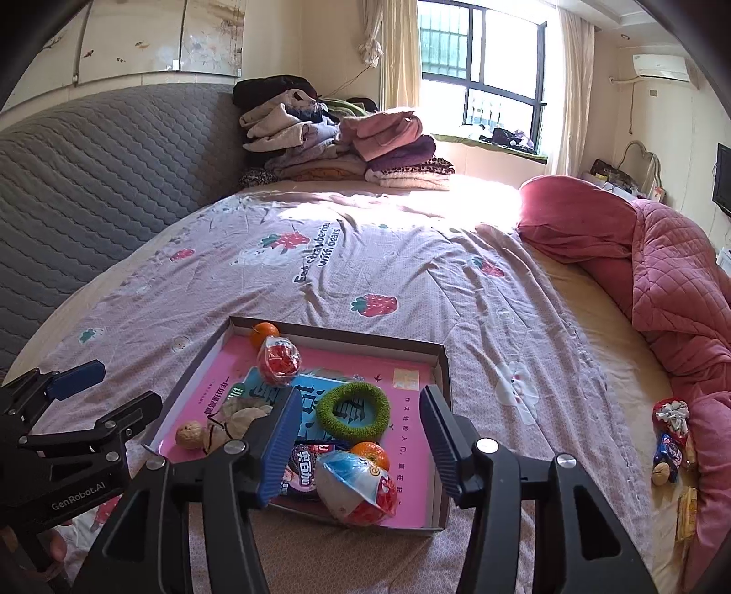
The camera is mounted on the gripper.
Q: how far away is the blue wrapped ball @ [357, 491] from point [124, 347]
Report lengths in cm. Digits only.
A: 43.7
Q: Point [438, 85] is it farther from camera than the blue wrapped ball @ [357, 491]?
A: Yes
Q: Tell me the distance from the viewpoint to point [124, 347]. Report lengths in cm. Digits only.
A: 34.2
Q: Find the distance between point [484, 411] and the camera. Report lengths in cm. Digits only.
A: 29.8
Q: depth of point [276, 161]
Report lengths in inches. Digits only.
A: 44.4
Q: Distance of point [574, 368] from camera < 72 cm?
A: Yes
